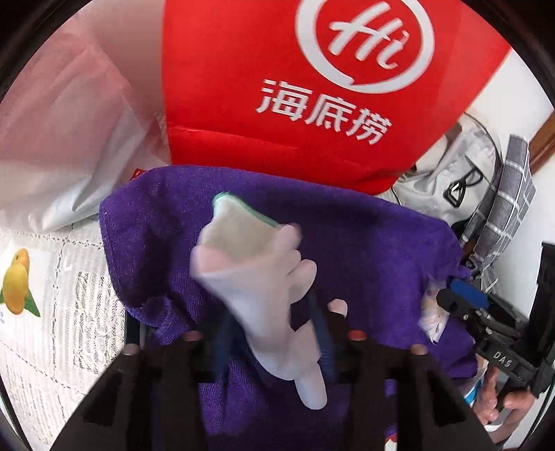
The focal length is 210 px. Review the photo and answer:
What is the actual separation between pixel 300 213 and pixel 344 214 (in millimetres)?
41

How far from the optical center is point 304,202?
0.161 metres

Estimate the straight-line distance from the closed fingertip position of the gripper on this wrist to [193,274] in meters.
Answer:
0.056

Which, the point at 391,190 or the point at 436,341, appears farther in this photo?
the point at 391,190

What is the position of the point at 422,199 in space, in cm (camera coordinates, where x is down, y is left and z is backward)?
(-5.2, -18.6, -21.6)

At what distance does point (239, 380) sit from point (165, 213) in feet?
0.390

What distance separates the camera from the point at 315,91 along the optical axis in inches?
4.20

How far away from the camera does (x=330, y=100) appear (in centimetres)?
11.2

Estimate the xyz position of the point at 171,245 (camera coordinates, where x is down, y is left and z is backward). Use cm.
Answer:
(0.3, 6.9, -13.1)

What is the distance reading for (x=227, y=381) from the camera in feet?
0.374

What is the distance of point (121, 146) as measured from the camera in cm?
11.8

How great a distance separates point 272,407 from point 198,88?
0.214 metres

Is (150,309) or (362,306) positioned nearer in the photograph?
(150,309)

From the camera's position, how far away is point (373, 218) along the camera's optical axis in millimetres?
187

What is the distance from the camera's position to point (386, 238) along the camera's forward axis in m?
0.201

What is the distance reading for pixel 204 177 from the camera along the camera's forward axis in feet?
0.449

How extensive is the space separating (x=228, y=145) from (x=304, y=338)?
0.143m

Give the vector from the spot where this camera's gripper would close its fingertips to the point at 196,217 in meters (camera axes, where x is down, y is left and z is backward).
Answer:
(-0.052, 0.054, -0.012)

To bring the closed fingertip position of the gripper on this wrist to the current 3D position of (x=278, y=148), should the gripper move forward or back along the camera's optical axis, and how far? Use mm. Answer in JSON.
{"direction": "forward", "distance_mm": 21}

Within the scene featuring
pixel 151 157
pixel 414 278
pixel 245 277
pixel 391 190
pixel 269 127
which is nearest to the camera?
pixel 245 277

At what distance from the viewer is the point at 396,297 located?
18.2cm

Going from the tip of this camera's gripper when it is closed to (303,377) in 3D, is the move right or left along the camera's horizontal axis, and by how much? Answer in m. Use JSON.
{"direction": "right", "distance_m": 0.018}

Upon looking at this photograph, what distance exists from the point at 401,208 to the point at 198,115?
20.1 centimetres

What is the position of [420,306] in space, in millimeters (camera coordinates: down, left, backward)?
(72, -162, -187)

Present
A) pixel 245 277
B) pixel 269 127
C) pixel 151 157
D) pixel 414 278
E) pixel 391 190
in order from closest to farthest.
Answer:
pixel 245 277 → pixel 269 127 → pixel 151 157 → pixel 414 278 → pixel 391 190

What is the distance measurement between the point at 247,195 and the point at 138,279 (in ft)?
0.299

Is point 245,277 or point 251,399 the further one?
point 251,399
